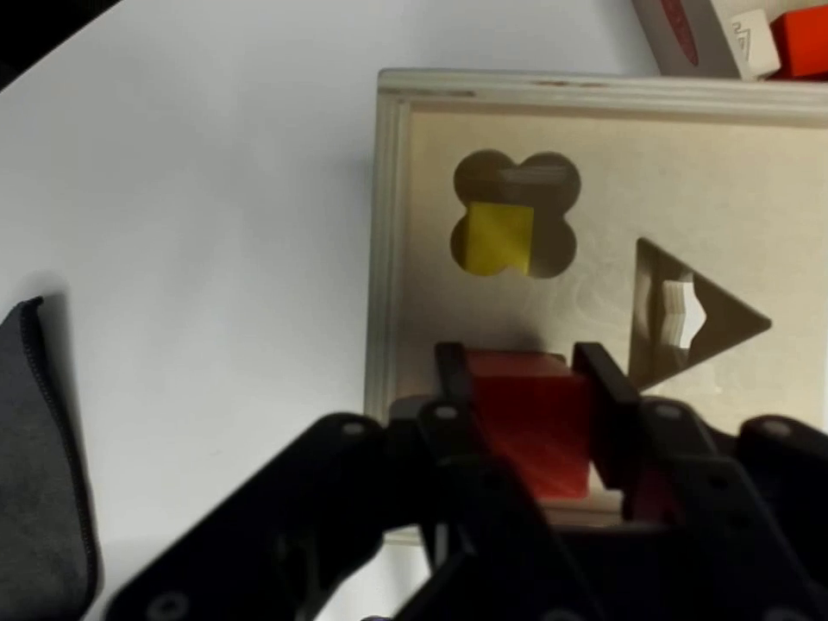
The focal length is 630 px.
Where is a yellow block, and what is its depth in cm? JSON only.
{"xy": [500, 235], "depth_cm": 18.8}
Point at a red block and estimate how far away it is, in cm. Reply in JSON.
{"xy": [539, 431], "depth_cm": 14.4}
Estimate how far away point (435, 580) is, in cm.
8.8
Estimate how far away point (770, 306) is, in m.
0.187
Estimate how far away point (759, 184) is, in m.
0.185
